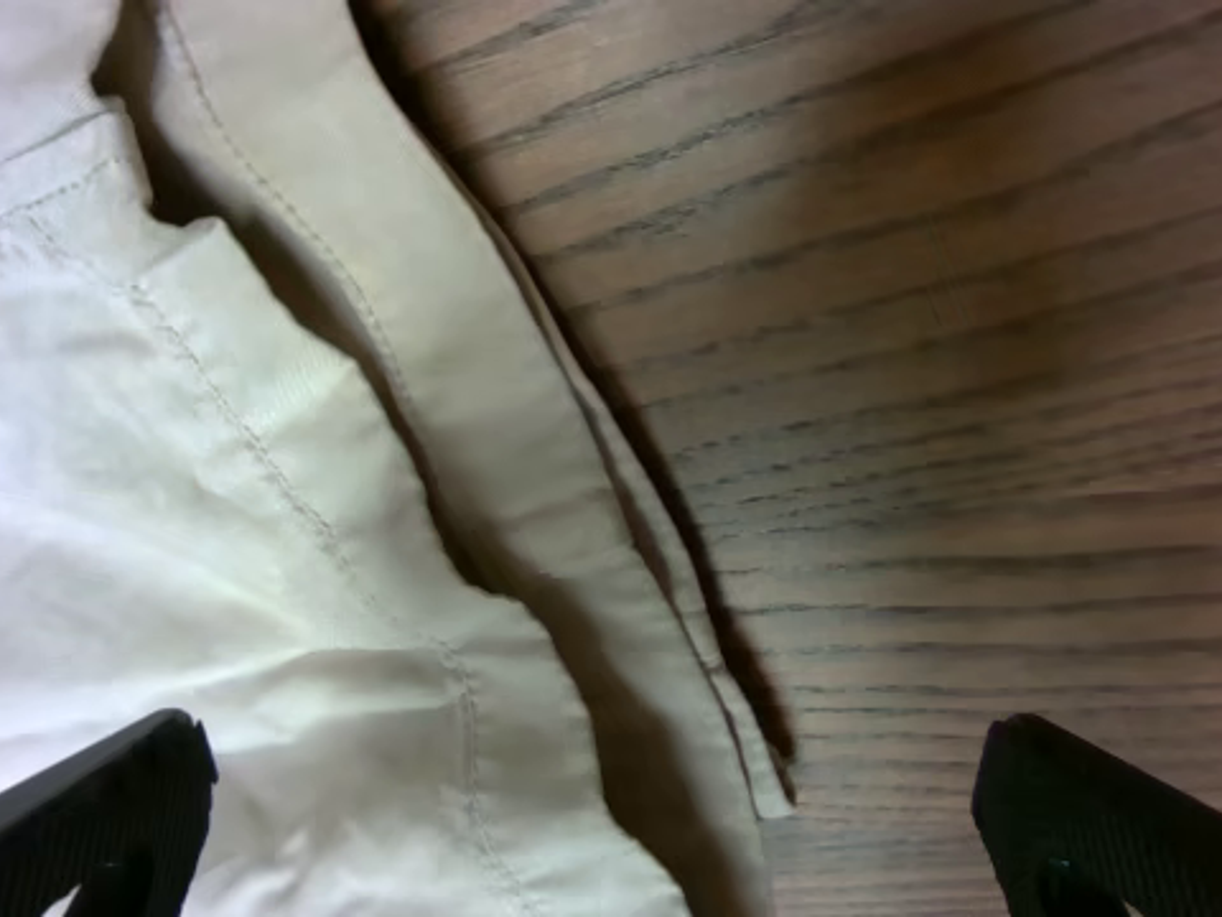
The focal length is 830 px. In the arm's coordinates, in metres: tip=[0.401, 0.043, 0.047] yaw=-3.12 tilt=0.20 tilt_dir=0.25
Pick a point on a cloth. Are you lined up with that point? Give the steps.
Cloth: pixel (110, 533)
Where the gripper would land: (655, 516)
Error right in the picture ≈ -0.108 m
Error up in the picture ≈ -0.015 m
Picture right, in the arm's axes = (cos(yaw), sin(yaw)) = (cos(-3.12), sin(-3.12)) = (-1.000, -0.022)
Picture up, in the arm's axes = (-sin(yaw), cos(yaw)) = (0.022, -1.000)
Move = error right * picture right + error up * picture up = -0.108 * (-1.000, -0.022) + (-0.015) * (0.022, -1.000) = (0.108, 0.017) m
Target = tip + move = (0.401, 0.043) + (0.108, 0.017) = (0.509, 0.060) m
Length of the move = sqrt(0.108^2 + 0.017^2) = 0.109 m
Lined up (within 0.02 m)? 0.109 >= 0.02, so no
